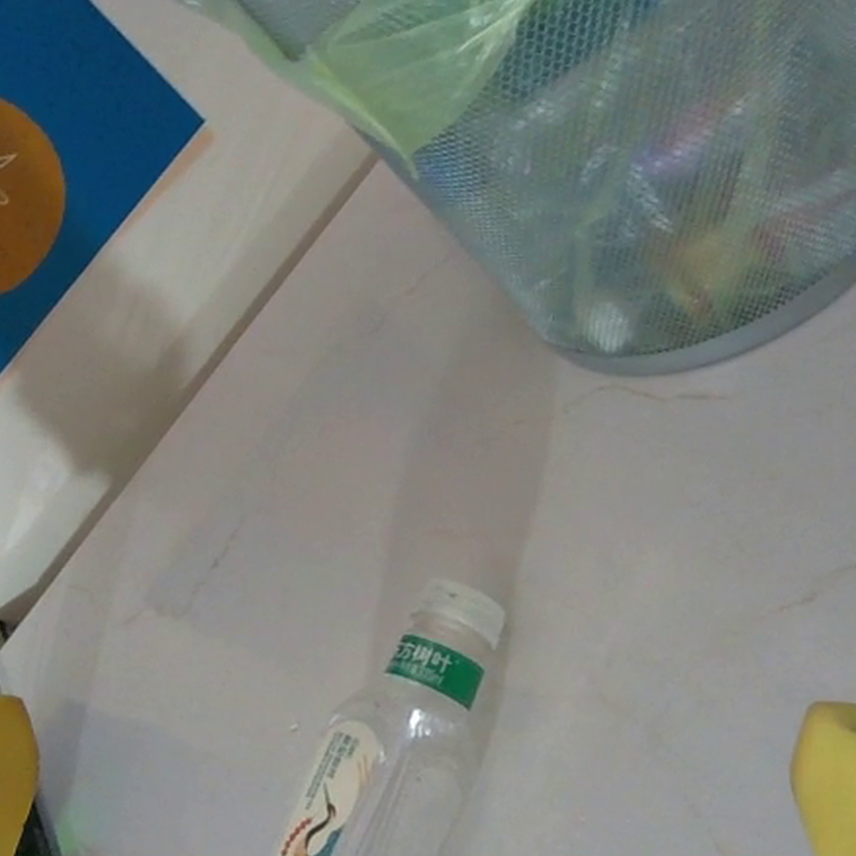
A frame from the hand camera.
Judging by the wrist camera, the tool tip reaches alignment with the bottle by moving down.
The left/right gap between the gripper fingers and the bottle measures 0.7 cm to the left.
